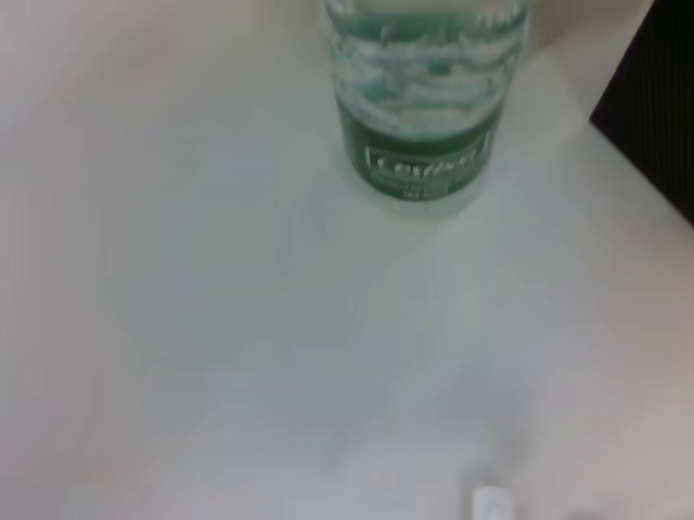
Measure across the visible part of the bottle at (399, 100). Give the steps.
Physical span ≈ 5.1 cm
Edges: (337, 100), (503, 100)
Span in the image = 503 − 337 = 166 px
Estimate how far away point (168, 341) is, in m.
0.27
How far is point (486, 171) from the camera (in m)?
0.27
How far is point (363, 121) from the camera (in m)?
0.21
